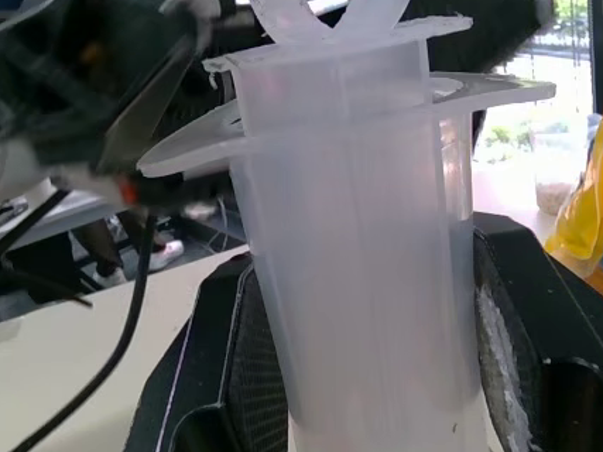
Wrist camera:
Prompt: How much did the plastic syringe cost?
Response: The photo can't show what the syringe cost, so I can't tell.

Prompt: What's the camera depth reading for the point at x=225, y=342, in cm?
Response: approximately 7.2 cm

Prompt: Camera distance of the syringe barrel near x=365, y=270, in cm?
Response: approximately 7.7 cm

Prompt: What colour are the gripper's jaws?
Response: The gripper's jaws are black.

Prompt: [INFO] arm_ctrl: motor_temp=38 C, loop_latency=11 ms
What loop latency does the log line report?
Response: The log line reports a loop latency of 11 ms.

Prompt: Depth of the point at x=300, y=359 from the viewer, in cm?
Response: approximately 8.5 cm

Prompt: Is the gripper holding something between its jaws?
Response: Yes, a large plastic syringe is between the jaws.

